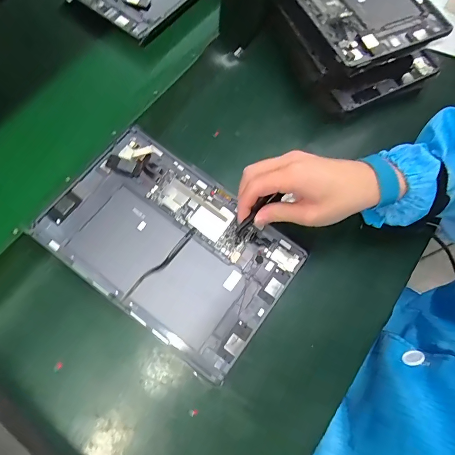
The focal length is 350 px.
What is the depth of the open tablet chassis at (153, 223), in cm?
38.3
